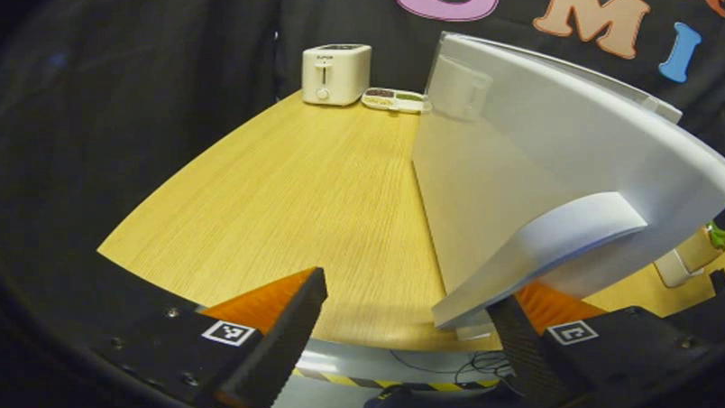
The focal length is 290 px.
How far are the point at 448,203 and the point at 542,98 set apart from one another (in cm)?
15.4

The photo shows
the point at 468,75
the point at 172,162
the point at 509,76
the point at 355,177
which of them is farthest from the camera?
the point at 172,162

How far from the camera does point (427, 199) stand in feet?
1.071

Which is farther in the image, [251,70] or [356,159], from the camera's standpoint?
[251,70]

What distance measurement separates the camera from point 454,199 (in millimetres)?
244

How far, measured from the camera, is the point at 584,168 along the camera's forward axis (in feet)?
0.298

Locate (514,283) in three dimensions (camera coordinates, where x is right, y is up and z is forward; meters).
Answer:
(0.056, -0.036, 0.095)

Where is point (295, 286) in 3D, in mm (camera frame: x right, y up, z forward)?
(-33, -45, 131)

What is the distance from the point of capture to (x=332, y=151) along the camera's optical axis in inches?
17.96

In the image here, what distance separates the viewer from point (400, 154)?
0.466 metres

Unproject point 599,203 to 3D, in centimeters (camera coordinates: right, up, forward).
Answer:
(7.9, -0.2, 7.3)

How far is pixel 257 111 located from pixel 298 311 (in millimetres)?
879

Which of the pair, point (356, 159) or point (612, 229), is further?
point (356, 159)

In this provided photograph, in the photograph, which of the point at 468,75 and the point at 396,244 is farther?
the point at 396,244

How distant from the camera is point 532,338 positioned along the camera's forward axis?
2.97 inches

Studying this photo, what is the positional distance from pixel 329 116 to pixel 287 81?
0.362m

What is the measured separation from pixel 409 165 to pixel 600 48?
2.304 ft

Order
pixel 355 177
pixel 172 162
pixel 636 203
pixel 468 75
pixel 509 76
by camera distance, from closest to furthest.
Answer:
pixel 636 203, pixel 509 76, pixel 468 75, pixel 355 177, pixel 172 162

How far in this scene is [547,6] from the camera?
0.447 meters

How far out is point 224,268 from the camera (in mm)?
254

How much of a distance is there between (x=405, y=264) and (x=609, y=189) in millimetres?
224

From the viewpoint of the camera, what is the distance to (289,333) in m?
0.099

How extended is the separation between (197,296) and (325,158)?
293 millimetres
